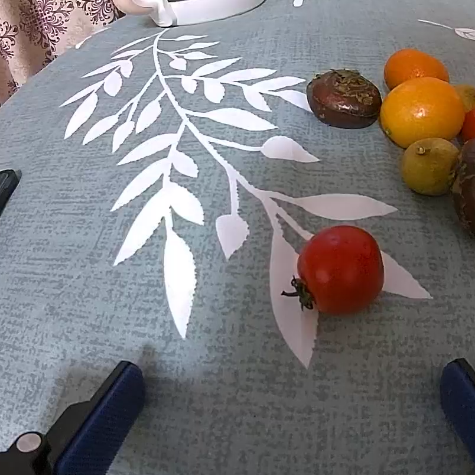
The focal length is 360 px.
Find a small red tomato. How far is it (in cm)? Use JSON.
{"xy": [340, 269], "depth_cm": 11.0}
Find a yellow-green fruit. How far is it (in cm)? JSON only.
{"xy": [429, 159], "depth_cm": 14.1}
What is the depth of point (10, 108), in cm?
23.3
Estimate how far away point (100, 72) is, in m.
0.250
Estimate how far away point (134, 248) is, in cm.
14.3
